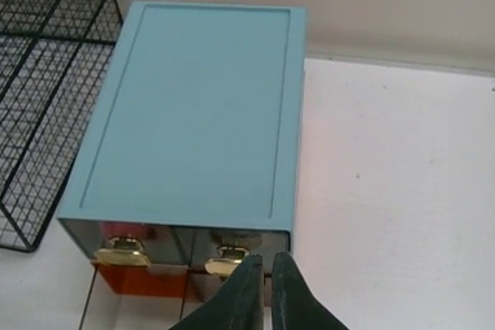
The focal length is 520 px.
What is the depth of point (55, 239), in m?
0.503
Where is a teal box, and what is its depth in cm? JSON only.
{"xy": [194, 129], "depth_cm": 39.0}
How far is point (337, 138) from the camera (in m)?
0.569
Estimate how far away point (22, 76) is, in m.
0.623
